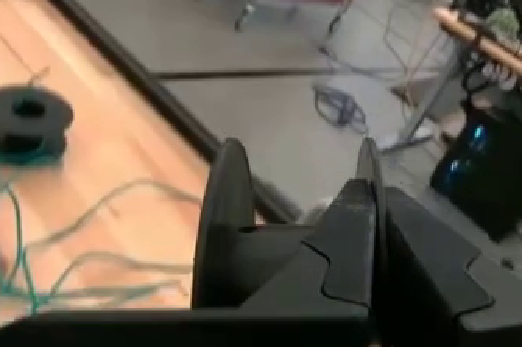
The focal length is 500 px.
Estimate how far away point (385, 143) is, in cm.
271.2
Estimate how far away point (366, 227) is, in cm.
8.2
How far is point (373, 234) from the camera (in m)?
0.081
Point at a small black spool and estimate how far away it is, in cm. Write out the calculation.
Pixel: (25, 114)
Edge pixels: (17, 161), (32, 86)
Size in pixels = √((32 - 17)² + (161 - 86)²) = 76 px
Actual size ≈ 6.4 cm
Depth = focal length · actual size / size in pixels = 500 · 6.4 / 76 = 42.1 cm
